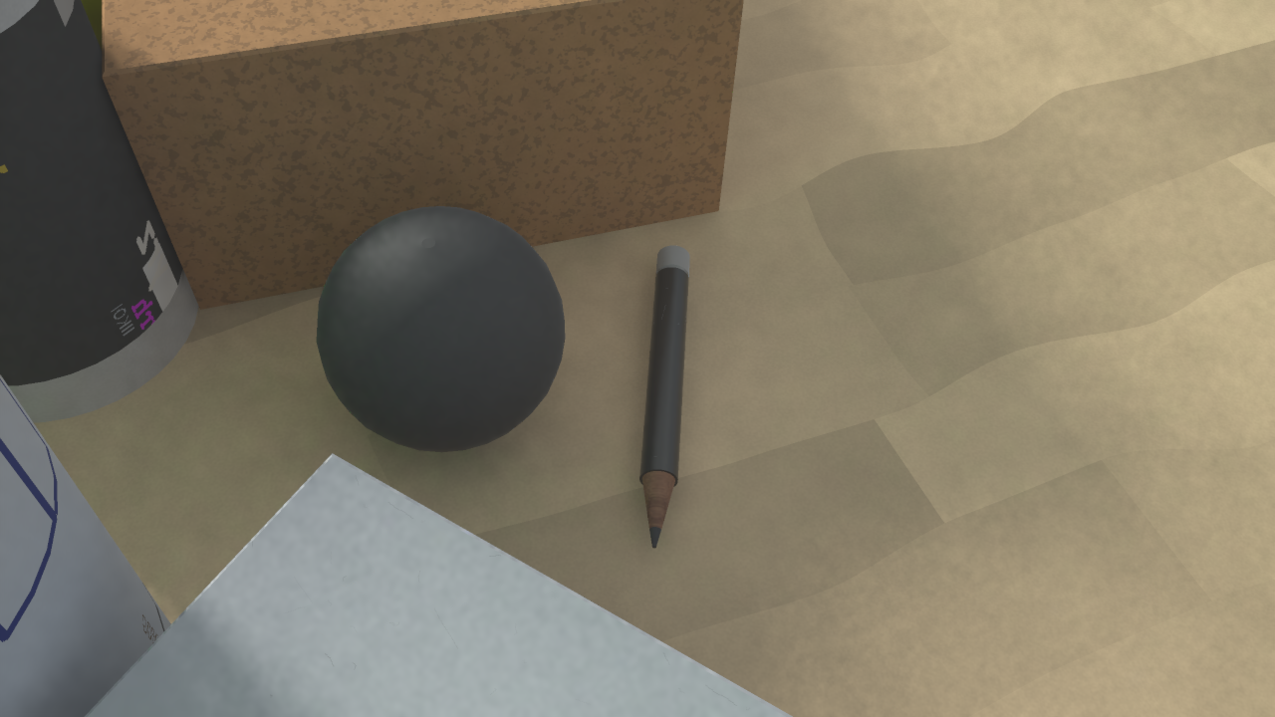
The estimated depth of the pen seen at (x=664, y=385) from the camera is 27.3 cm.
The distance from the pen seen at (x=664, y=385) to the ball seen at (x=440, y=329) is 6.6 cm.
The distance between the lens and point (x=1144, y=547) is 25.9 cm.
